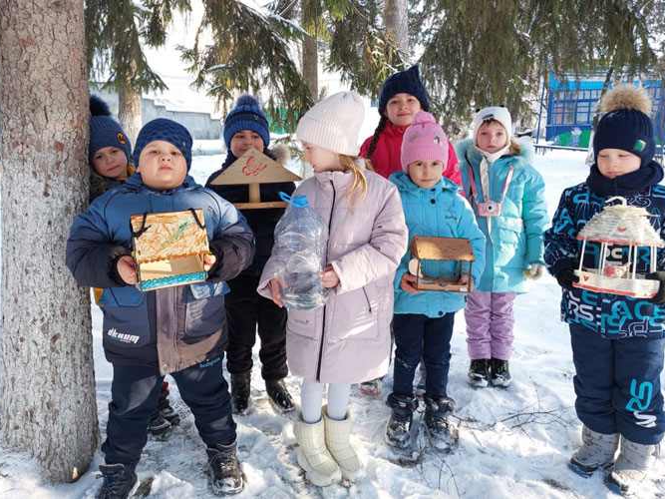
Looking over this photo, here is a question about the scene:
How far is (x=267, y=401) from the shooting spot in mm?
3191

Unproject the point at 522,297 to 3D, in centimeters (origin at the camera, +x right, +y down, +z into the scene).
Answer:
(215, 55, 554)

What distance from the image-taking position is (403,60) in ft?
19.7

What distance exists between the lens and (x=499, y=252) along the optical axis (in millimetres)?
3237

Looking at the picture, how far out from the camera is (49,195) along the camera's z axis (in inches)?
85.7

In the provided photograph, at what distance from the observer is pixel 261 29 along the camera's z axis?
429 cm

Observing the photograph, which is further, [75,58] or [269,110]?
[269,110]

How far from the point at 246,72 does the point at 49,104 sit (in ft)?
9.61

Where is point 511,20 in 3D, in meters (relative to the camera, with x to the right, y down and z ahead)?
(1.34, -1.72, 3.66)

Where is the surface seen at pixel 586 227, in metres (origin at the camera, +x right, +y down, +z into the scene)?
(1.22, -0.11, 2.36)

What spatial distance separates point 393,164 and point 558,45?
230 centimetres

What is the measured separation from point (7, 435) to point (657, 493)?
3.27 metres

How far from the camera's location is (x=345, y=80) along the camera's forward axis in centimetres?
766

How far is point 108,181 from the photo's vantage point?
2.52 m

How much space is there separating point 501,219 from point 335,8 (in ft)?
6.86

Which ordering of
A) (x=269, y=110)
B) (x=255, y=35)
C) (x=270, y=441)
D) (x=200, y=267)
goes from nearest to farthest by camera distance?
(x=200, y=267), (x=270, y=441), (x=255, y=35), (x=269, y=110)

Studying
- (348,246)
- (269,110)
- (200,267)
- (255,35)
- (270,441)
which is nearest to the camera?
(200,267)

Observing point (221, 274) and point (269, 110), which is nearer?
point (221, 274)

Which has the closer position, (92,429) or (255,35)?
(92,429)

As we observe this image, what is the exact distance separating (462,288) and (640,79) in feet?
9.85

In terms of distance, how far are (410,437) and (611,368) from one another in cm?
113

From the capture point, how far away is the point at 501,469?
262cm

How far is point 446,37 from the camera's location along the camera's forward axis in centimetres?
578
